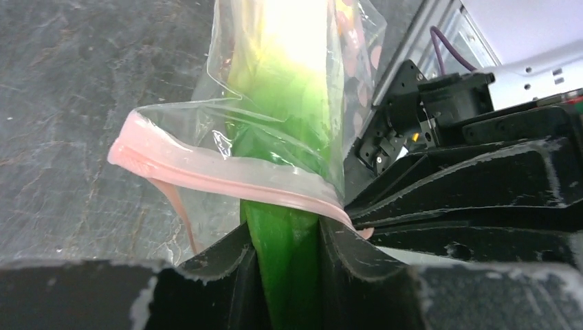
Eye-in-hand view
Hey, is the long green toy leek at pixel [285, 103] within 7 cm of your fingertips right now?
yes

